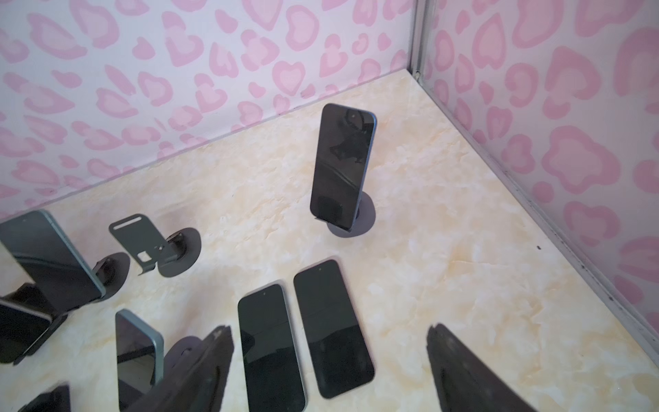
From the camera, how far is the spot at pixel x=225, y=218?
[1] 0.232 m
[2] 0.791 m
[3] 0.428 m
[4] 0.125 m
[3] 0.428 m

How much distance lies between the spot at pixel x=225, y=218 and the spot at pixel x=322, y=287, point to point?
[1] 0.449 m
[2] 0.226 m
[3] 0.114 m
[2] 0.226 m

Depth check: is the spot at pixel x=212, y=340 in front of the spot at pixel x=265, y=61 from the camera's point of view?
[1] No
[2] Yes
[2] Yes

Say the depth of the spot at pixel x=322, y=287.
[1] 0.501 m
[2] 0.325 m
[2] 0.325 m

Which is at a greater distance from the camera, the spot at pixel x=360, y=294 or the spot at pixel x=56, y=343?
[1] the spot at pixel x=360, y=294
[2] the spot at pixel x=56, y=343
[2] the spot at pixel x=56, y=343

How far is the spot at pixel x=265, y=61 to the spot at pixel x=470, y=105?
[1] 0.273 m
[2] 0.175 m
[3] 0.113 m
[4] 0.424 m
[4] 0.424 m

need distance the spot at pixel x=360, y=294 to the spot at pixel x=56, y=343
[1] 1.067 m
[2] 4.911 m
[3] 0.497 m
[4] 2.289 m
[3] 0.497 m

